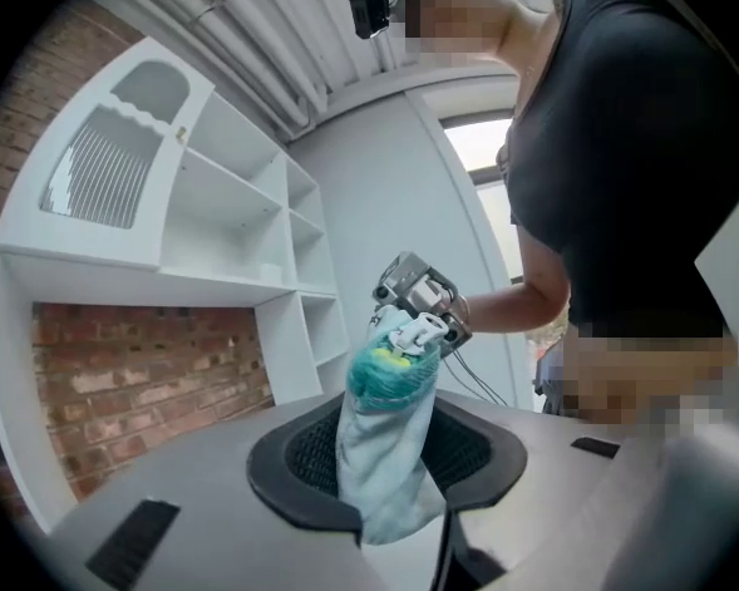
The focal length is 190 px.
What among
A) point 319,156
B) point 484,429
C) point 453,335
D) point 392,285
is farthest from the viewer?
point 319,156

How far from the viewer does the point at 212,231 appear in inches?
22.71

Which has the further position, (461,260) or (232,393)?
(461,260)

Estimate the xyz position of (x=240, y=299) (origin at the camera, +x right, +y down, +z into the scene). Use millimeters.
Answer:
(-411, 11, 546)

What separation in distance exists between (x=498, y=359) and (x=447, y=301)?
0.837m

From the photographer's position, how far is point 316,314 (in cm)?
90.1

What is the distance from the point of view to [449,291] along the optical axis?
0.236 m

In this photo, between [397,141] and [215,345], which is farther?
[397,141]

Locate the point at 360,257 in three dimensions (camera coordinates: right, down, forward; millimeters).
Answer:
(-49, -209, 1040)

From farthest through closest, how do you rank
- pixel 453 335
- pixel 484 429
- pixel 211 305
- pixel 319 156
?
pixel 319 156 → pixel 211 305 → pixel 453 335 → pixel 484 429

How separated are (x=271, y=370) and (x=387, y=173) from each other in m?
1.193

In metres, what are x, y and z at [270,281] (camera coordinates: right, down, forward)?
(-0.288, -0.040, 0.522)

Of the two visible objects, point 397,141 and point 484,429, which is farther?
point 397,141

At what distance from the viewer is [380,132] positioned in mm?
1086

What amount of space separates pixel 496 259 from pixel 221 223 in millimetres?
1224

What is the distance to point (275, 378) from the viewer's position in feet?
2.095

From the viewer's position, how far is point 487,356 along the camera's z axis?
81.5 cm

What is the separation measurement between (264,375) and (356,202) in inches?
40.90

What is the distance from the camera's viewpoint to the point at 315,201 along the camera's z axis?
0.963 meters

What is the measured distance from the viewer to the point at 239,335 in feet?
2.223

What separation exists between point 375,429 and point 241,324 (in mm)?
821

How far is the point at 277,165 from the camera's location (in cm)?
69.4

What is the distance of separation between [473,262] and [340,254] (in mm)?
722
